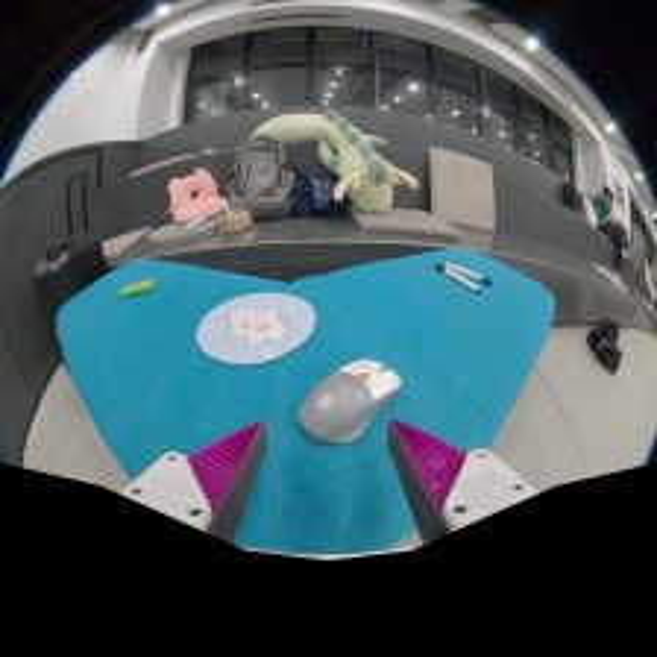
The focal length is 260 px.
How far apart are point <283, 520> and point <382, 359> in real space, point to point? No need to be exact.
246 mm
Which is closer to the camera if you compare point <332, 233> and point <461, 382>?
point <461, 382>
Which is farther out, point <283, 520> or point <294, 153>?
point <294, 153>
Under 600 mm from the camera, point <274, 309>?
yes
